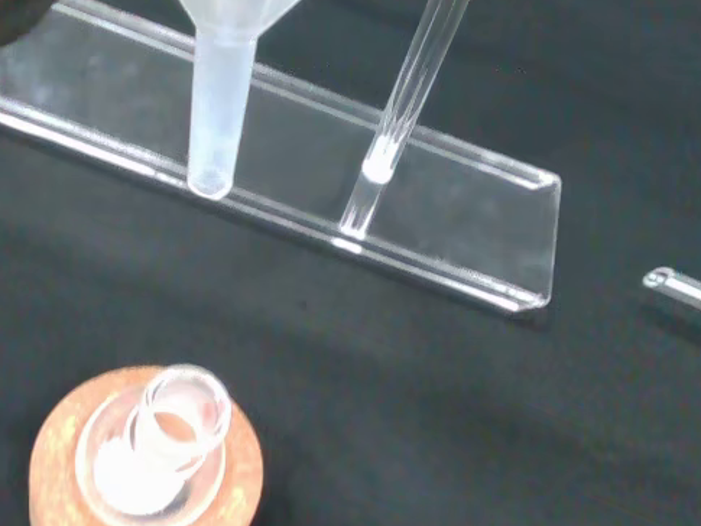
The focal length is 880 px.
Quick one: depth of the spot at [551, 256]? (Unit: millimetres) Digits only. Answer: 461
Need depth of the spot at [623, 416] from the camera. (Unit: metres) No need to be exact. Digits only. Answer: 0.41
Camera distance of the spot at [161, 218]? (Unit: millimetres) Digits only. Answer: 405
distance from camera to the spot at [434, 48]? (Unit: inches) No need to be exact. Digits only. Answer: 15
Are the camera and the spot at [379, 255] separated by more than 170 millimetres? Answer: yes
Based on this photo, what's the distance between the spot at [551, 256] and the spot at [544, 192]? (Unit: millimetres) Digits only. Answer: 47
